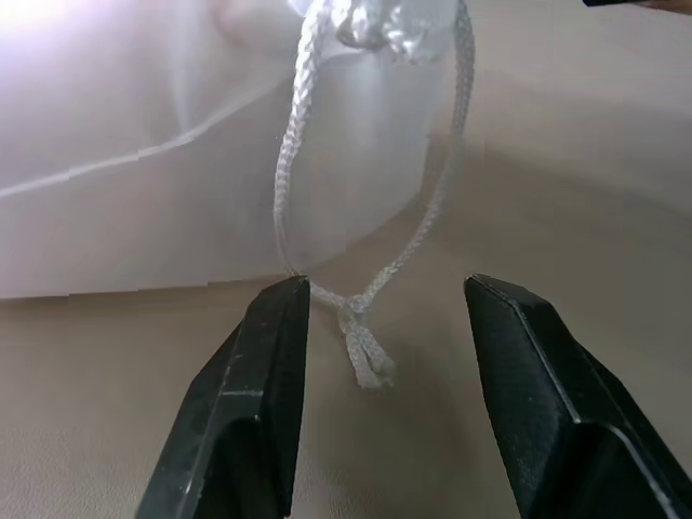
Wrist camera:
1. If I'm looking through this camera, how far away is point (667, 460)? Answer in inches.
That's 2 inches.
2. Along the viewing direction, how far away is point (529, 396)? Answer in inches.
About 3 inches.
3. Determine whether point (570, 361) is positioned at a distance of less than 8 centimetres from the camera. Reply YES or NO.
YES.
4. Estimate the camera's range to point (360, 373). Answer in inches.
Looks like 4 inches.
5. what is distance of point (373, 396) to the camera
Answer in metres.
Point (373, 396) sits about 0.10 metres away.
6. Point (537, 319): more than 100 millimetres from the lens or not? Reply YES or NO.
NO.
